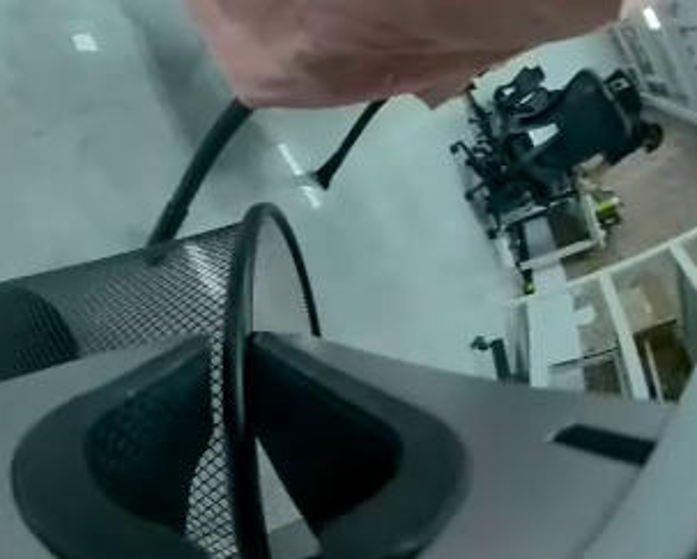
Between pixel 424,316 and pixel 120,152, the object deeper in the scene is pixel 424,316.
The camera sees pixel 164,180 at a depth of 43.8 cm.
Pixel 152,226 has a depth from the camera of 41.2 cm.
Of the pair pixel 376,47 and pixel 300,157, the one farther out is pixel 300,157.
Pixel 300,157 and pixel 120,152 sit about 44.2 cm from each other.
From where the picture was taken, pixel 265,111 is about 68.9 cm away.
The distance from pixel 164,180 to pixel 376,47 is 35.1 cm.
